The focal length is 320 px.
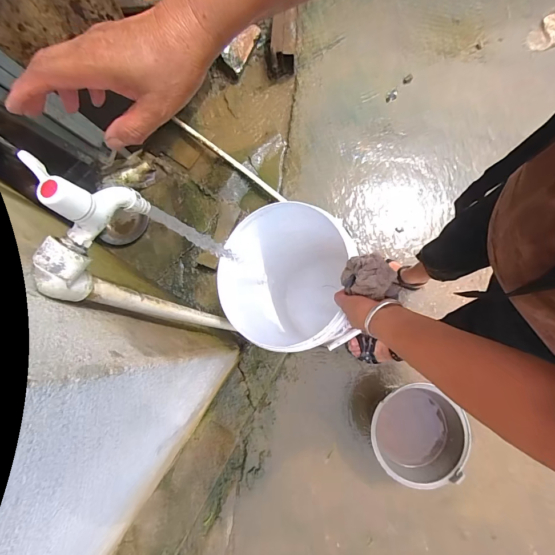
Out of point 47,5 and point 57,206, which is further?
point 47,5

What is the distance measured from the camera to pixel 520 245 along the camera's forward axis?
35.5 cm

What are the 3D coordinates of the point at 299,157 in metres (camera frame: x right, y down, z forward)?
(0.086, -0.469, 1.267)

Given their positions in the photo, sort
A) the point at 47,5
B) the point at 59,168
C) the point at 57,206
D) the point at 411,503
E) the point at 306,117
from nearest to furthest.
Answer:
the point at 57,206
the point at 47,5
the point at 59,168
the point at 411,503
the point at 306,117

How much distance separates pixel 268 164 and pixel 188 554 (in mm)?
1376

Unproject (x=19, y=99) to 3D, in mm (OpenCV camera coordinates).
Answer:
(-195, -135, 244)

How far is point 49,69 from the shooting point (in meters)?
0.234

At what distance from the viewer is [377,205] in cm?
125.4

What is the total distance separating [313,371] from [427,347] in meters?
0.838

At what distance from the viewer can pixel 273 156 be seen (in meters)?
1.255

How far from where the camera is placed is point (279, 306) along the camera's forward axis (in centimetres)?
88.3

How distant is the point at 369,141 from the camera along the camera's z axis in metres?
1.283

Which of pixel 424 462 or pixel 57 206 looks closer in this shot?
pixel 57 206

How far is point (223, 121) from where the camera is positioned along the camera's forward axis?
1267 millimetres

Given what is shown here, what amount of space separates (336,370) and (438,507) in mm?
558

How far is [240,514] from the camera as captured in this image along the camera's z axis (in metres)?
1.083

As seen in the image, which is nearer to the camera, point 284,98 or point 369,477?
point 369,477

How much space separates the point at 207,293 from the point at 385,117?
3.286 feet

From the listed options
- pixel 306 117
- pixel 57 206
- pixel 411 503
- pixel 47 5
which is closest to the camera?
pixel 57 206

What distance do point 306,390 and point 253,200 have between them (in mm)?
729

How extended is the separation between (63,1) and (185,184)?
0.504 metres

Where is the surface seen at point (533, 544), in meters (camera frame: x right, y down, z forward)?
(0.844, 0.881, 1.068)

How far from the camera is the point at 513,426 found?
0.271m
